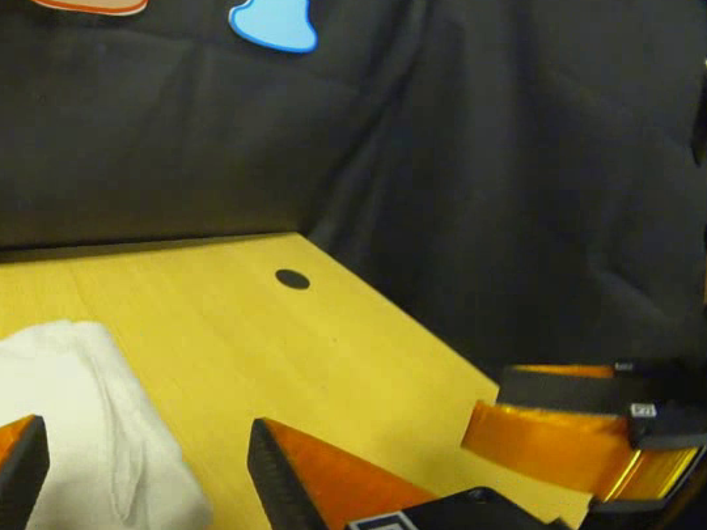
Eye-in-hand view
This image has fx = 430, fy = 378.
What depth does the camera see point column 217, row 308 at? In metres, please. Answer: Roughly 0.483m.
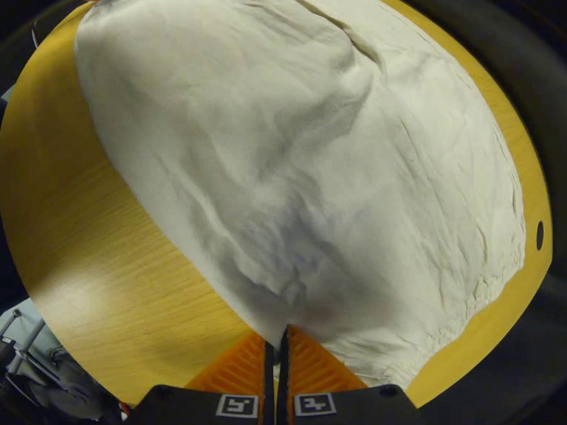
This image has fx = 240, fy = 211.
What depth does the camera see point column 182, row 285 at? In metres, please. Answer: Roughly 0.122m.
